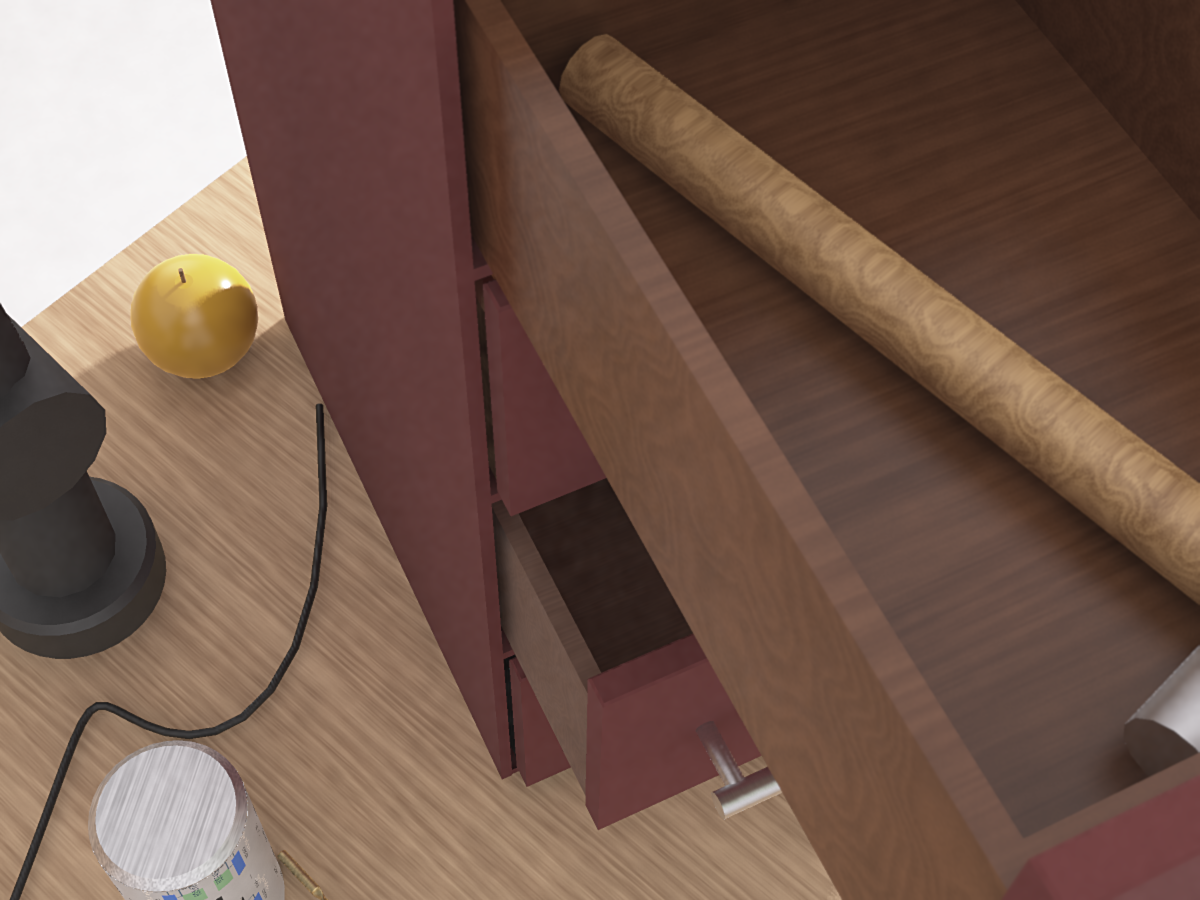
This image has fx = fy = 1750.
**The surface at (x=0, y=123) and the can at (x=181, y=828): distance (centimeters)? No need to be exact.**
Somewhere around 177 cm.

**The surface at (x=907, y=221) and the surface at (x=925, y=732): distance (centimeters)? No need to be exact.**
Somewhere around 23 cm.

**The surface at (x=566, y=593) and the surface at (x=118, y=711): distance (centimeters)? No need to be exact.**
Somewhere around 26 cm.

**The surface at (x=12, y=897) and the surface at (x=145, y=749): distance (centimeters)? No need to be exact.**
Somewhere around 15 cm.

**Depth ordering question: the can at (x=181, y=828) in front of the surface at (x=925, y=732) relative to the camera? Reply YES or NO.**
NO

